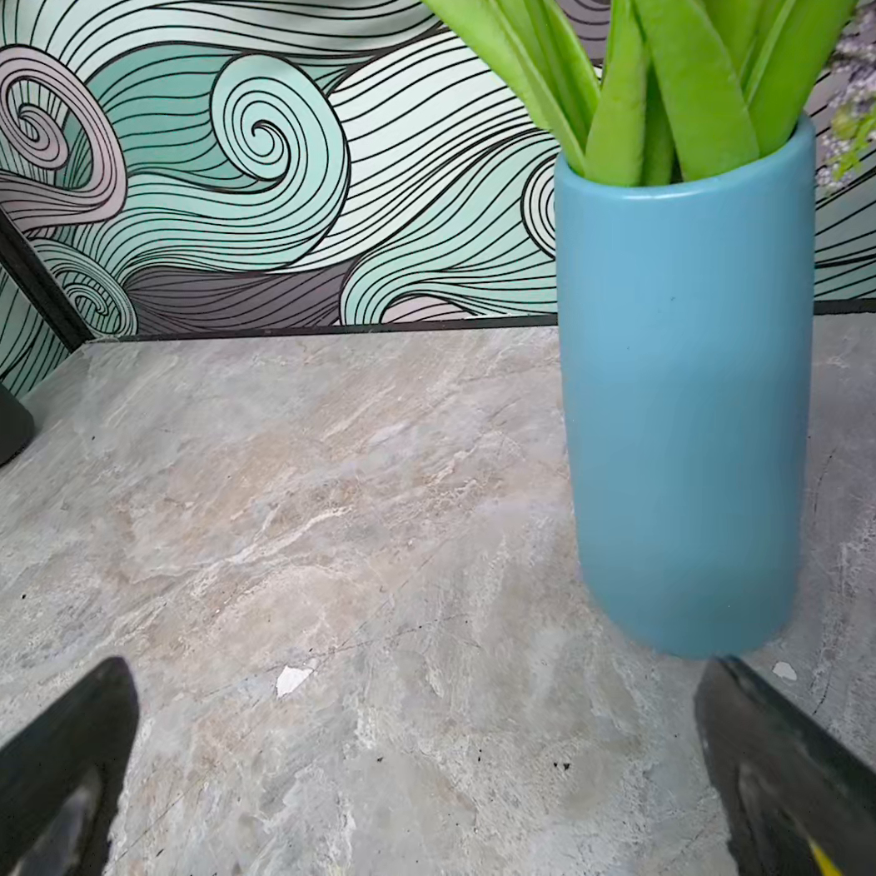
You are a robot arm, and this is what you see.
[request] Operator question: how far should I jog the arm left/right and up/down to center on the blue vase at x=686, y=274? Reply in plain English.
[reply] To point right at the blue vase at x=686, y=274, I need to shift 3.2in right and 1.5in up.
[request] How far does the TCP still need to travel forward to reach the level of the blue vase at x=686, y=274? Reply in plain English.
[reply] For the fingertips to be even with the blue vase at x=686, y=274, the arm must advance 3.8in.
